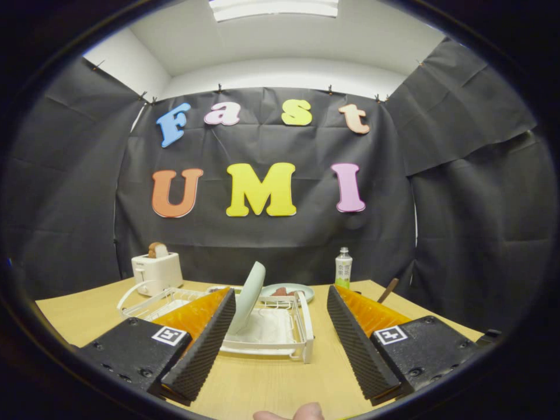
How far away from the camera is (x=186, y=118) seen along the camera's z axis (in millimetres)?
926

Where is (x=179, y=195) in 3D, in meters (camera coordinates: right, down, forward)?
(-0.519, -0.088, 0.877)

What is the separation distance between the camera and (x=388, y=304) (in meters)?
0.443

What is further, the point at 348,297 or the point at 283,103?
the point at 283,103

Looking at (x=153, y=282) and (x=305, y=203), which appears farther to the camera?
(x=305, y=203)

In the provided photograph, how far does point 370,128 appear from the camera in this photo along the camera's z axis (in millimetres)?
1025

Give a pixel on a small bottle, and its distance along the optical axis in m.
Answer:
(343, 268), 0.582 m

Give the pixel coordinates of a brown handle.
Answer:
(388,290)

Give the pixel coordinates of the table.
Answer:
(254,385)

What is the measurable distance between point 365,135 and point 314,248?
2.806ft

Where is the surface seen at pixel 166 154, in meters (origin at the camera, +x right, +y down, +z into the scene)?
(-0.648, -0.365, 0.887)

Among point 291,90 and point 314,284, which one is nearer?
point 314,284

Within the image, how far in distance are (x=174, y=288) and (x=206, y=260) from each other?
397mm

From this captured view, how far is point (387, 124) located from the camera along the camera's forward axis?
1.025 meters

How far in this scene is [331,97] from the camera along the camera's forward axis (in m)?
1.068

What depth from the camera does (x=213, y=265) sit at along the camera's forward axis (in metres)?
0.852

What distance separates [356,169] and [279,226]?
554 mm

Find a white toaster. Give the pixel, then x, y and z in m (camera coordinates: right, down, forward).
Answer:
[156, 272], at (-0.415, 0.237, 0.495)

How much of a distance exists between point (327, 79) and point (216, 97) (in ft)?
2.841

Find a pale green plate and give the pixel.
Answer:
[249, 296]

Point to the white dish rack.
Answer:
(277, 332)

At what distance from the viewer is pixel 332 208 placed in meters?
0.929

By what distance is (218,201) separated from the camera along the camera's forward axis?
35.41 inches
